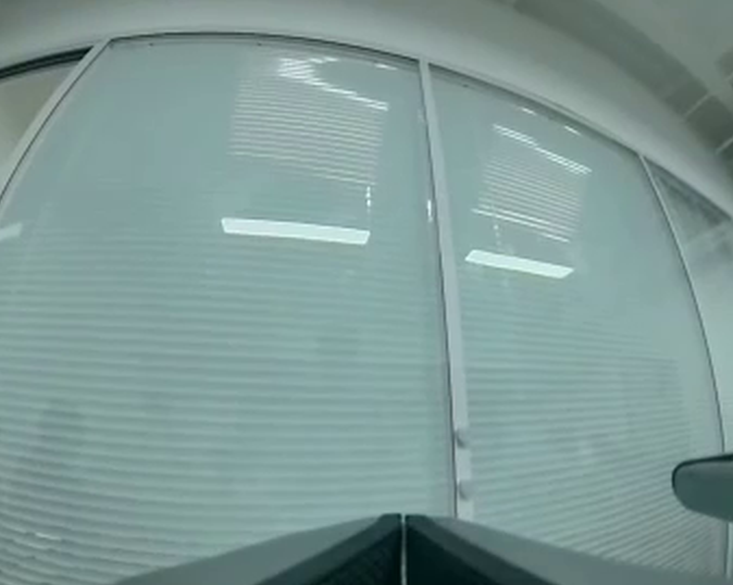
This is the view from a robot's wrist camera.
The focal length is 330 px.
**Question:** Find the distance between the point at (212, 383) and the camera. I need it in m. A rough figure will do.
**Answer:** about 0.43 m

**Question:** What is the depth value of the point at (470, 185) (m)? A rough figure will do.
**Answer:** about 0.66 m

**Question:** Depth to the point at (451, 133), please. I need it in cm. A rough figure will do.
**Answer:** about 71 cm

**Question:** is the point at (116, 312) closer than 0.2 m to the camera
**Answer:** no

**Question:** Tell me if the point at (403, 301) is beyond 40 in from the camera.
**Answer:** no

